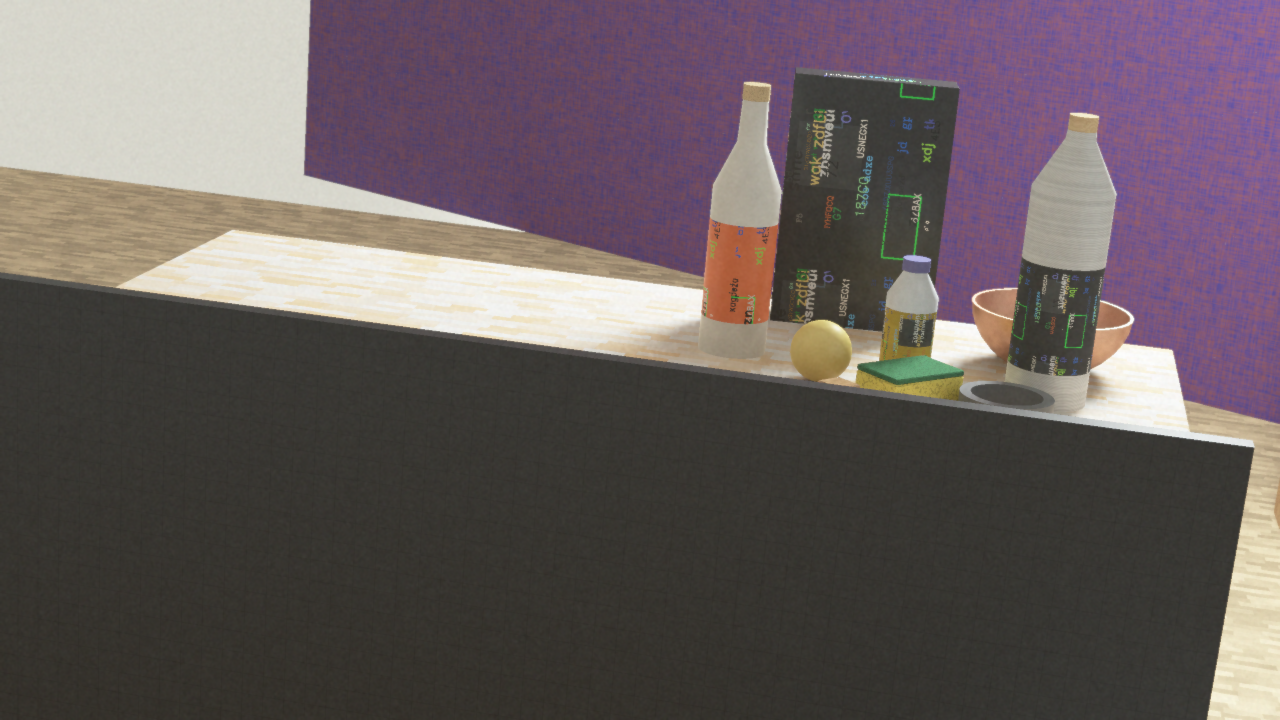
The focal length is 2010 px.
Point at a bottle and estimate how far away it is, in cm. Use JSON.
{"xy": [742, 239], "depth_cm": 220.3}
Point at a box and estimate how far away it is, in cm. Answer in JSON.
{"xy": [859, 192], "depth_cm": 236.7}
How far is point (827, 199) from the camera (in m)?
2.373
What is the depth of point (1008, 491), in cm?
173.6
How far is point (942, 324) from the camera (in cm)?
246.9
